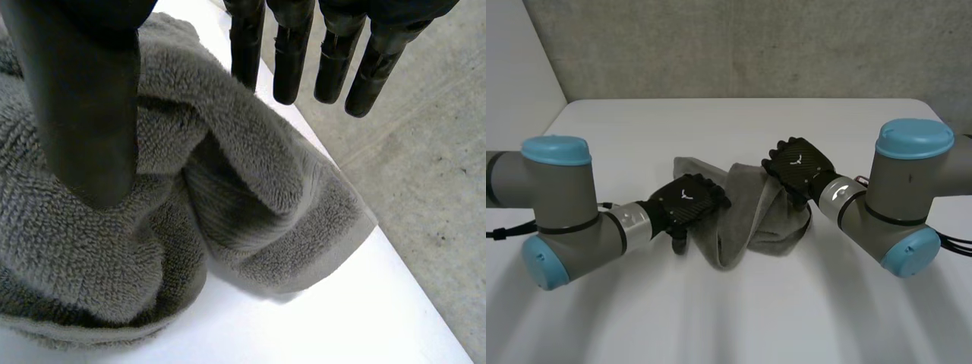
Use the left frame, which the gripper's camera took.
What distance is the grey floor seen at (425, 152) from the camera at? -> around 52.6 centimetres
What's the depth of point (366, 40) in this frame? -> around 60.6 centimetres
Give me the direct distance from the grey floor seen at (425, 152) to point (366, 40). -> around 26.0 centimetres
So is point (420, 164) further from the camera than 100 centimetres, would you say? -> no
